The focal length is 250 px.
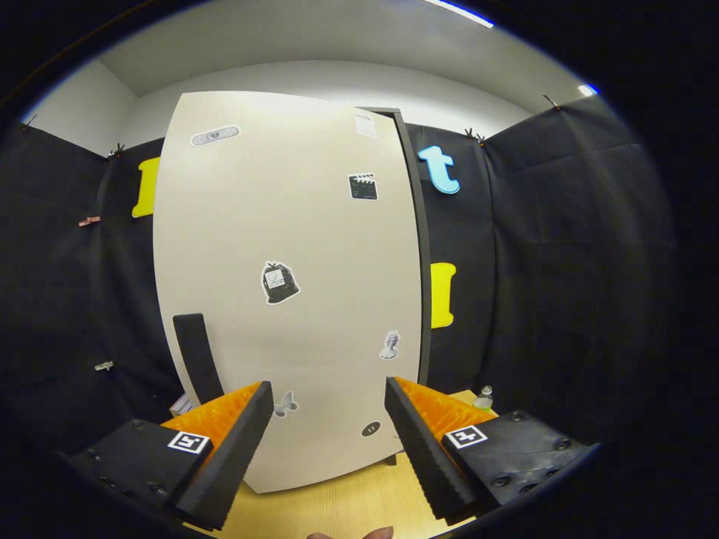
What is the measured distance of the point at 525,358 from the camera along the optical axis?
79.1 centimetres

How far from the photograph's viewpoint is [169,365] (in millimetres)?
635

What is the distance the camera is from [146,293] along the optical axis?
0.63 meters

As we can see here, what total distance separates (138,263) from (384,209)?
0.89 m

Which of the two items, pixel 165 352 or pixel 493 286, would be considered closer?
pixel 165 352

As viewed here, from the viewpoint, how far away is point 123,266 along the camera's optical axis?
60.0cm

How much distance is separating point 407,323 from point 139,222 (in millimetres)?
974

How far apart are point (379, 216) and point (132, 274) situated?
90.4cm

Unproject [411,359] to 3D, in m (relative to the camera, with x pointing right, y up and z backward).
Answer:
(0.084, -0.158, -0.351)

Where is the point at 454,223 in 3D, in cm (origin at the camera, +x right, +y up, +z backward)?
(38.3, 21.2, -92.3)

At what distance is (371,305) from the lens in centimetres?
31.6

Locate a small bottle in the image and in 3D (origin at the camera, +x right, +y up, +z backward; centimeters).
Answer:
(484, 398), at (36.0, -39.4, -52.4)

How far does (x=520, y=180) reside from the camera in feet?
2.53

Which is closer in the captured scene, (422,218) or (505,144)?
(422,218)

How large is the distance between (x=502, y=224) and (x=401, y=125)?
2.598 feet

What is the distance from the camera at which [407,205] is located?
0.34 meters

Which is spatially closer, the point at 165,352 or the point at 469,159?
the point at 165,352

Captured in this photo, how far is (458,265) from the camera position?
0.93m

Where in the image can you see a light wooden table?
(335, 509)

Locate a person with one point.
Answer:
(385, 534)

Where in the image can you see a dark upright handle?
(198, 358)
